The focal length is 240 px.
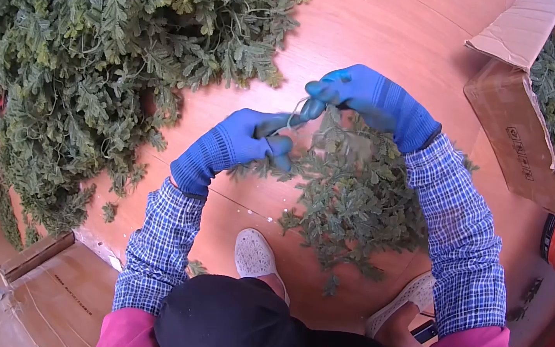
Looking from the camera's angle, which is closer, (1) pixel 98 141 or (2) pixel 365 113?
(2) pixel 365 113

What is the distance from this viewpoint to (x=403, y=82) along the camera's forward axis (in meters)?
0.422

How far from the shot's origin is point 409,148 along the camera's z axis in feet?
0.811

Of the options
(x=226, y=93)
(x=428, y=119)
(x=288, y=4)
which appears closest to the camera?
(x=428, y=119)

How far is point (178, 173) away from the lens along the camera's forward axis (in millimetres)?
267

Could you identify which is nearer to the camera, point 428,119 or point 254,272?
point 428,119

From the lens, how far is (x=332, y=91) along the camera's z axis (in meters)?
0.255

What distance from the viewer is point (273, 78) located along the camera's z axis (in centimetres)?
43.1

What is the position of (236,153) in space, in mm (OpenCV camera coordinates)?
(-47, -23, 275)

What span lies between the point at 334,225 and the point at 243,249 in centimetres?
21.0

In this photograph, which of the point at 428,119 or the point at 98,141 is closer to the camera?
the point at 428,119

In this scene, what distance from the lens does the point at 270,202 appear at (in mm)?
518

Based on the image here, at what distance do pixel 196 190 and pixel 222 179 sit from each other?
258 millimetres

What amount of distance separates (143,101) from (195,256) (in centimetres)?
42.3

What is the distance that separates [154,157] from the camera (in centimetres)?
56.8

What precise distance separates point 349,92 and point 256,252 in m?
0.397

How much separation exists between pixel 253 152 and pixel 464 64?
0.492 metres

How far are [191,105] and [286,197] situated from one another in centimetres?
30.2

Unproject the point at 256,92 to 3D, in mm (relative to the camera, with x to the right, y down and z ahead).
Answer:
(-44, -168, 479)

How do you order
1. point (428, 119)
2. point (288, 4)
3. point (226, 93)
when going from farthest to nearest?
point (226, 93)
point (288, 4)
point (428, 119)

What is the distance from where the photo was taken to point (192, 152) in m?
0.269

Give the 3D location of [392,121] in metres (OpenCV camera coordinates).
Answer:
(0.130, -0.059, 0.244)

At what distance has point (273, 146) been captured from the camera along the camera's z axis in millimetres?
308
